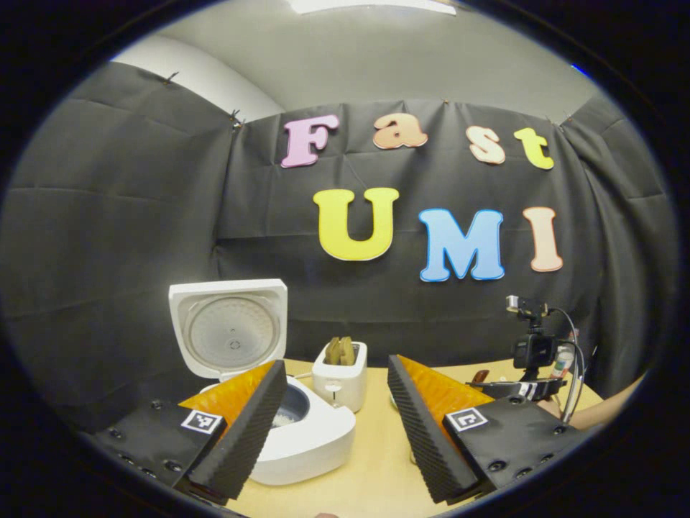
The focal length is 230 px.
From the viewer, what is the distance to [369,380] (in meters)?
0.706

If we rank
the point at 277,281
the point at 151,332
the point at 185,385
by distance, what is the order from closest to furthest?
the point at 277,281 → the point at 151,332 → the point at 185,385

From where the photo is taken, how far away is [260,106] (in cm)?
184.9

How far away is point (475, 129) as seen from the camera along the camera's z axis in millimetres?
817

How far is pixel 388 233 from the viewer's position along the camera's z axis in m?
0.897

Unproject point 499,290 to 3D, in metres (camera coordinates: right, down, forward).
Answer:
(0.652, 0.144, 0.796)

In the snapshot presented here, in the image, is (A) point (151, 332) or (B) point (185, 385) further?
(B) point (185, 385)

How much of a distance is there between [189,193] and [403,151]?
994 mm

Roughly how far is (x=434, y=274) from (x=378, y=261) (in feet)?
0.768

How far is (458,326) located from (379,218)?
0.602 meters

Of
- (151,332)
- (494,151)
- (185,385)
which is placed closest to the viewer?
(151,332)

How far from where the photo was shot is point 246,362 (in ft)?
1.493

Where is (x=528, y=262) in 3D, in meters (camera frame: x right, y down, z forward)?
(0.810, 0.011, 0.771)

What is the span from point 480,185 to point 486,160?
0.545ft

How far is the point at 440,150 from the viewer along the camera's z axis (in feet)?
2.815

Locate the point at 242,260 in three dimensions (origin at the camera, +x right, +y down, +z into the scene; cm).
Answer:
(-46.7, 0.8, 97.2)

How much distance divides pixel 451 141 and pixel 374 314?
945 millimetres

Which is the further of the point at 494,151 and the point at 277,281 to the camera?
the point at 494,151

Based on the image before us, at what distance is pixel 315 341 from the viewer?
923 mm

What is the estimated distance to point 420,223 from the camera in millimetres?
878

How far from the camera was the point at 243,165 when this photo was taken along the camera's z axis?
1.033 m

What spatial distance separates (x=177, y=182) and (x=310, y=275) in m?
0.780

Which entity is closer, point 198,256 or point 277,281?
point 277,281
